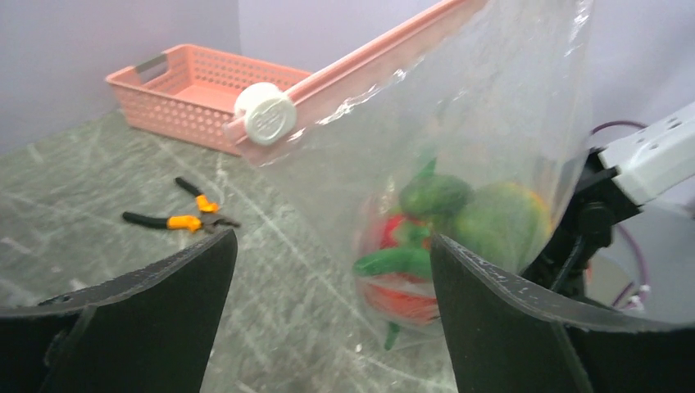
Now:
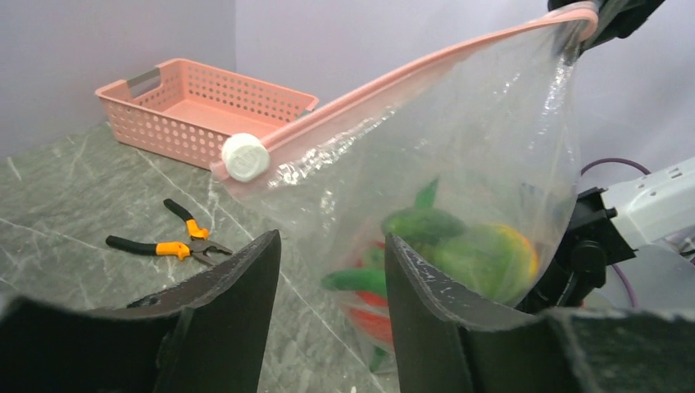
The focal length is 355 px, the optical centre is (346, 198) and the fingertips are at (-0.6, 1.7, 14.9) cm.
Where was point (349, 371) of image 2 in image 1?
[354, 330]
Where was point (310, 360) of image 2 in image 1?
[316, 321]
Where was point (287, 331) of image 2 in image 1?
[294, 295]
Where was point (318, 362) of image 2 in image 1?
[324, 322]
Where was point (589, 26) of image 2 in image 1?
out of view
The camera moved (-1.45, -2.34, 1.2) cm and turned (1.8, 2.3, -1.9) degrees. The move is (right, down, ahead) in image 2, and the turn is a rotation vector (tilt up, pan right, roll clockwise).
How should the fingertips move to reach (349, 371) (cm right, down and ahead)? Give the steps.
Same point in image 1: (354, 330)
Lens distortion: small
Without the rotation = (354, 330) rotated by (-1.8, -2.3, 1.9) degrees = (335, 343)
Parallax in y = 343 − 371 = -28 px
Pixels from centre = 343 − 198 = 145 px
Depth = (focal length × move down − pixels from centre × move ahead) ÷ parallax = (355 × (-2.34) − 145 × 1.2) ÷ (-28) = (-830.7 − 174) ÷ (-28) = -1004.7 ÷ (-28) = 35.9 cm
Right of the camera = (x − centre x) × depth ÷ focal length = (349 − 346) × 35.9 ÷ 355 = 0.3 cm
Down from the camera = (y − centre y) × depth ÷ focal length = (371 − 198) × 35.9 ÷ 355 = 17.5 cm
Offset = (right, down, depth) − fingertips = (0.3, 17.5, 35.9) − (-0.6, 1.7, 14.9) = (0.9, 15.8, 21.0) cm
Between the fingers? no
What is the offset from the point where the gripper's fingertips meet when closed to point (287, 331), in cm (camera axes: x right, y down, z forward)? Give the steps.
Same point in image 1: (294, 295)
Lens distortion: small
Without the rotation = (294, 295) rotated by (-1.8, -2.3, 1.9) degrees = (275, 306)
Parallax in y = 306 − 331 = -25 px
Pixels from centre = 306 − 198 = 108 px
Depth = (focal length × move down − pixels from centre × move ahead) ÷ parallax = (355 × (-2.34) − 108 × 1.2) ÷ (-25) = (-830.7 − 129.6) ÷ (-25) = -960.3 ÷ (-25) = 38.4 cm
Right of the camera = (x − centre x) × depth ÷ focal length = (287 − 346) × 38.4 ÷ 355 = -6.4 cm
Down from the camera = (y − centre y) × depth ÷ focal length = (331 − 198) × 38.4 ÷ 355 = 14.4 cm
Offset = (right, down, depth) − fingertips = (-6.4, 14.4, 38.4) − (-0.6, 1.7, 14.9) = (-5.8, 12.7, 23.5) cm
Between the fingers? no
